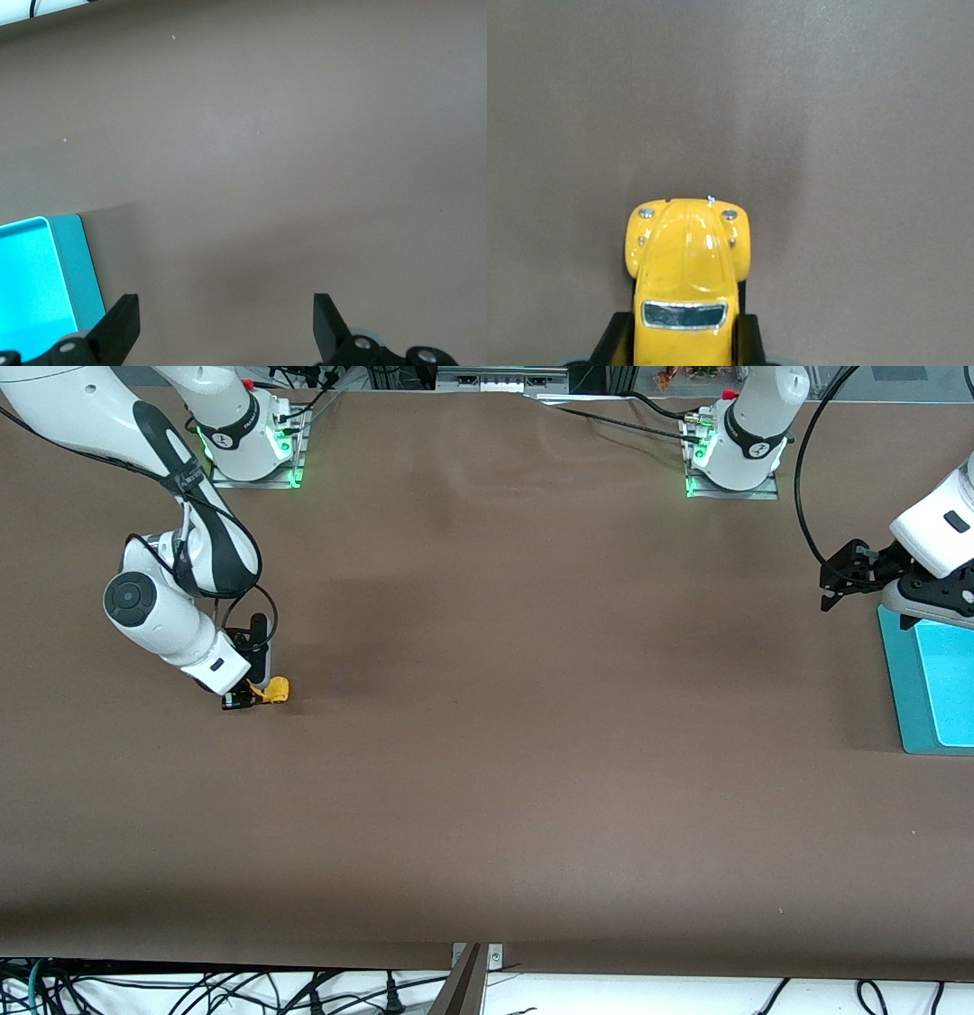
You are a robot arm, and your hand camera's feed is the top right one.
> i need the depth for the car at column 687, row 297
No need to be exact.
14 centimeters
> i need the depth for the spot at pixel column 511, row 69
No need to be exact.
17 centimeters
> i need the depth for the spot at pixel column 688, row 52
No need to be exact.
17 centimeters
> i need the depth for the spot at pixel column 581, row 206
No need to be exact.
17 centimeters
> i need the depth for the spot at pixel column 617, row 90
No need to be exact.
17 centimeters
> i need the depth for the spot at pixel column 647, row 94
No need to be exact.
17 centimeters
